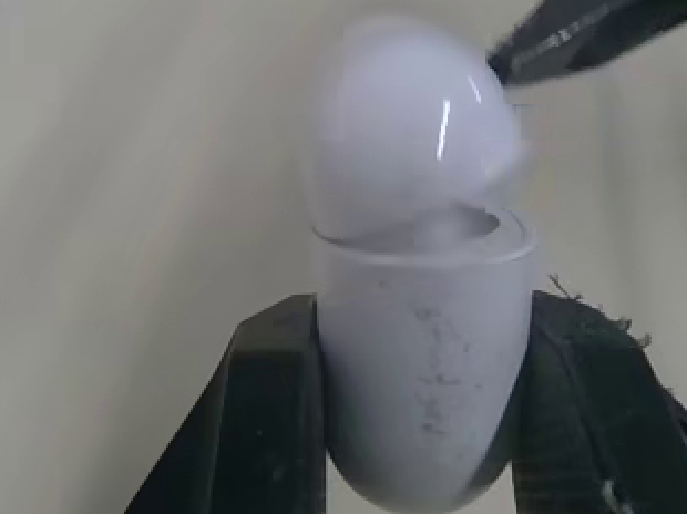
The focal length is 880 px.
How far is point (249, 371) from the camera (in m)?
0.074
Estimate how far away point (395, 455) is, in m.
0.076
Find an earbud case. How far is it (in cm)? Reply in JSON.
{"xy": [415, 382], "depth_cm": 7.4}
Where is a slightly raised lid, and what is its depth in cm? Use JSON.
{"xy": [400, 122], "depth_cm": 7.3}
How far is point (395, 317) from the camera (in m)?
0.073
